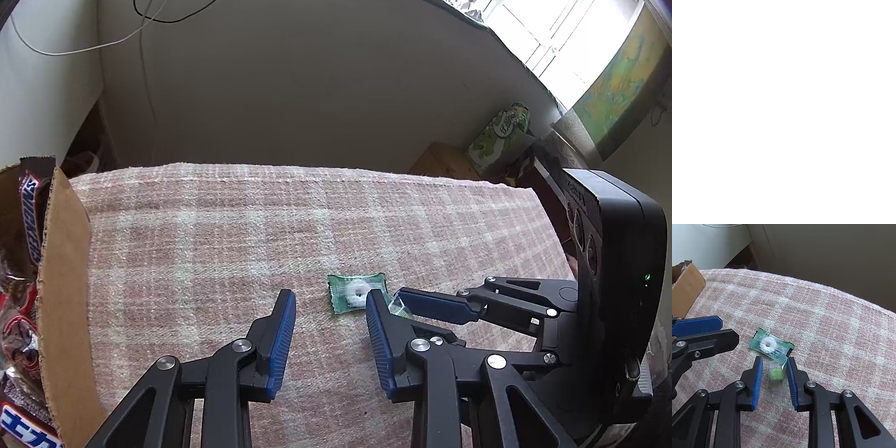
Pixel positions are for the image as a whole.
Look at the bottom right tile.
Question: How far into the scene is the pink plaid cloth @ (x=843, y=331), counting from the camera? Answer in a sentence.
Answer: The range from the camera to the pink plaid cloth @ (x=843, y=331) is 5 in.

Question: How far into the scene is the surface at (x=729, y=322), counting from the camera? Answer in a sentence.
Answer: The range from the camera to the surface at (x=729, y=322) is 6 in.

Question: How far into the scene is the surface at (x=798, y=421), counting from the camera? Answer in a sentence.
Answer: The range from the camera to the surface at (x=798, y=421) is 4 in.

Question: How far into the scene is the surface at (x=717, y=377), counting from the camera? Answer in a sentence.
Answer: The range from the camera to the surface at (x=717, y=377) is 5 in.

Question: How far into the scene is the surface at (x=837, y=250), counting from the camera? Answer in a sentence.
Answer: The range from the camera to the surface at (x=837, y=250) is 15 in.

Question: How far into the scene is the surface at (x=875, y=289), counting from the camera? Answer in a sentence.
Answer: The range from the camera to the surface at (x=875, y=289) is 18 in.

